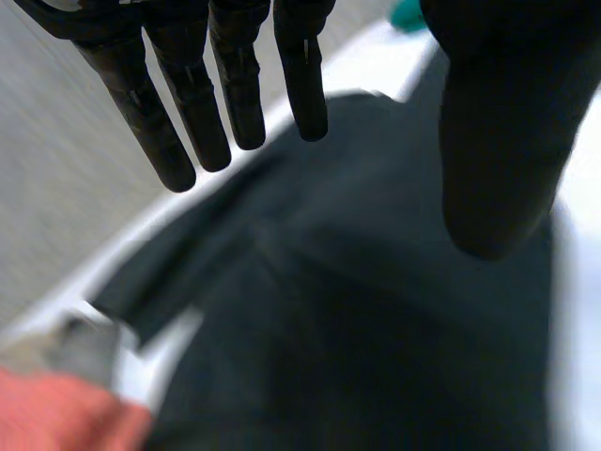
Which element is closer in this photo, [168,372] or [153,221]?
[168,372]

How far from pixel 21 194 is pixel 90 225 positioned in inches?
4.51

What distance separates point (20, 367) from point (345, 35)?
0.919 m

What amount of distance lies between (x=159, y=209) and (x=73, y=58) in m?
0.287

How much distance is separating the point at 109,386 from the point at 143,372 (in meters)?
0.030

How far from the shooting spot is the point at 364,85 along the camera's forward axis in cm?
57.4

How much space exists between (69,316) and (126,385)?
0.121 m

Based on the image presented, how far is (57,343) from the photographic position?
0.347 metres

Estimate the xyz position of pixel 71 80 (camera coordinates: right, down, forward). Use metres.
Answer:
(-0.389, -0.251, 0.618)

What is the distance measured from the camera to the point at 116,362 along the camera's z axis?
34.2 centimetres

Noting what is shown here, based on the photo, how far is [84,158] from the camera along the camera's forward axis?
649mm

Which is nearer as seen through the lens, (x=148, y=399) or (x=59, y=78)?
(x=148, y=399)

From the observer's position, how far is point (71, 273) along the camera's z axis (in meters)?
0.657

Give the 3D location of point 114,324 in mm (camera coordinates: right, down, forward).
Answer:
(-191, 98, 374)

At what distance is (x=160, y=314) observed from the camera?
0.371m

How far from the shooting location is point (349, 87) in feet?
1.994

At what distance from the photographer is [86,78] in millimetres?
630

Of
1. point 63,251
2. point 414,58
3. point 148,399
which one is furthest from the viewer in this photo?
point 63,251

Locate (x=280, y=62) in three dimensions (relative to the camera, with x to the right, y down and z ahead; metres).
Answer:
(-0.048, -0.374, 0.826)

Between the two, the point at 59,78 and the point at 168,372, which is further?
the point at 59,78

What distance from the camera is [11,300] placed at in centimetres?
62.5

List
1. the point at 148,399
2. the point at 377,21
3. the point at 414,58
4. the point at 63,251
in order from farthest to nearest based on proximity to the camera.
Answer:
the point at 377,21 > the point at 63,251 > the point at 414,58 > the point at 148,399

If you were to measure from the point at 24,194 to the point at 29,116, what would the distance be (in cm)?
12.8
